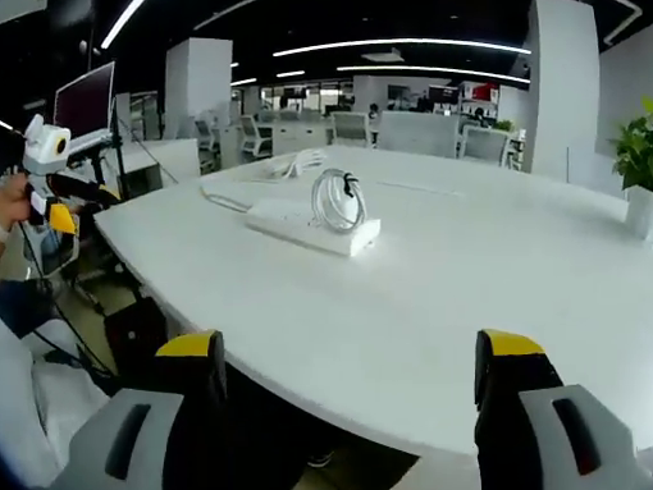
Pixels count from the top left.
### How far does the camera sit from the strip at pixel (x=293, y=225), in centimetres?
39.9 centimetres or so.

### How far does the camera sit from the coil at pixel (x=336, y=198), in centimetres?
31.9 centimetres or so.

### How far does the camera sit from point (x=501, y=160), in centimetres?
192.4 centimetres or so.

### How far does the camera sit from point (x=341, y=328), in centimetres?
24.3 centimetres or so.

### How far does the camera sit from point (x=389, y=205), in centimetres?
52.9 centimetres or so.

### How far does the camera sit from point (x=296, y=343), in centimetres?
22.7 centimetres or so.

